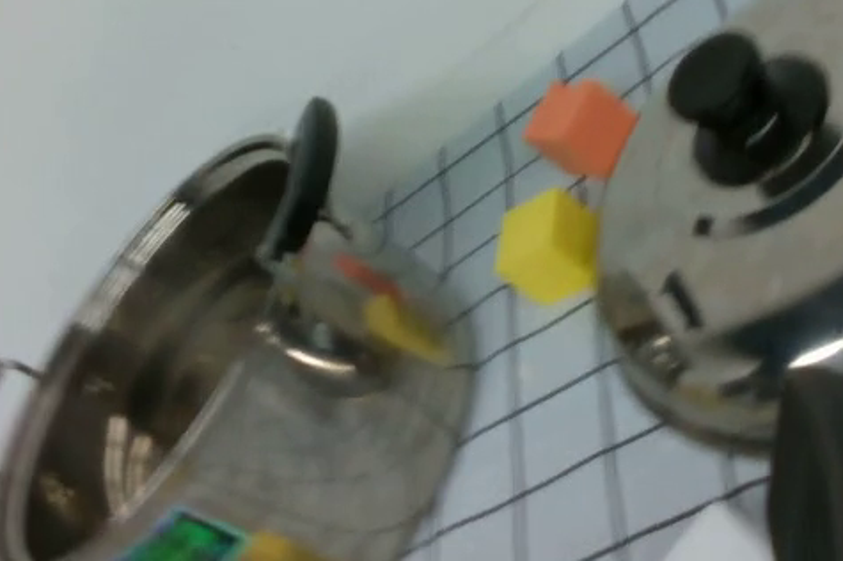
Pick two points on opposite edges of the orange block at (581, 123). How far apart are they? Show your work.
True size ≈ 4.7 cm
Edges: (560, 166), (602, 84)
Size in the image = sqrt((602 - 560)^2 + (166 - 84)^2) = 92 px
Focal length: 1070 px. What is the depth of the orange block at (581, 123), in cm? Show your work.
Depth = focal length * true size / size in the image = 1070 * 4.7 / 92 = 54.7 cm
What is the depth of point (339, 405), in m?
0.45
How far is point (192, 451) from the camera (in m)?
0.42
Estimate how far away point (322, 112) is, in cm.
44.3
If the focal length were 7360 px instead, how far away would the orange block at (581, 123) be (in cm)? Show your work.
Depth = focal length * true size / size in the image = 7360 * 4.7 / 92 = 376.0 cm
